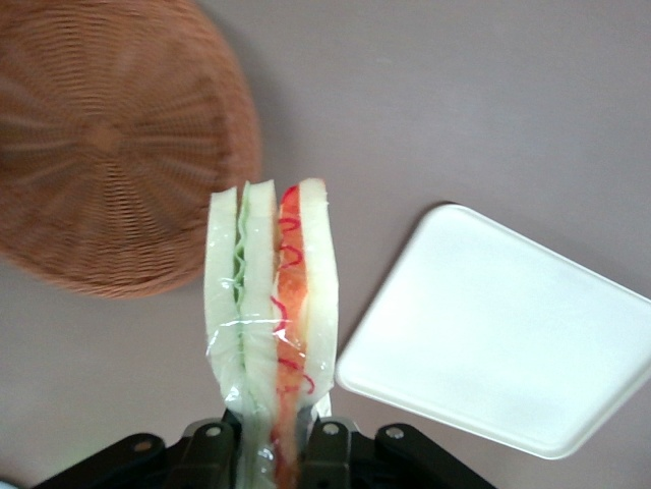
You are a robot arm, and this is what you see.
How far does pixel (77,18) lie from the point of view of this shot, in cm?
33.0 centimetres.
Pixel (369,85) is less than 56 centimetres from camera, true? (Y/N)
Y.
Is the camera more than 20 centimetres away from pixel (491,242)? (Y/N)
Y.
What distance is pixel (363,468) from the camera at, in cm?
Somewhere near 10.3 centimetres.
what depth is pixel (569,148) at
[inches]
Somewhere near 15.9 inches.
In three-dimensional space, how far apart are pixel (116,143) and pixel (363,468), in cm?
They're about 37.5 centimetres apart.
